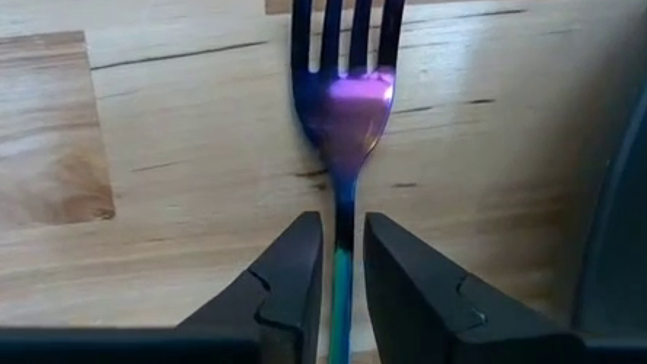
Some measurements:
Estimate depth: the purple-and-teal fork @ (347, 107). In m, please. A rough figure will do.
0.11m
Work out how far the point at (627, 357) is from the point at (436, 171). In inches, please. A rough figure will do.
3in
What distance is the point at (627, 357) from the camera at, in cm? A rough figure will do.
4cm
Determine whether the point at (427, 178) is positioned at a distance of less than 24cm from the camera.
Yes
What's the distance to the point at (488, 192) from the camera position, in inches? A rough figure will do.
5in
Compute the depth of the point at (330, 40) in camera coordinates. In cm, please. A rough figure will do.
11cm
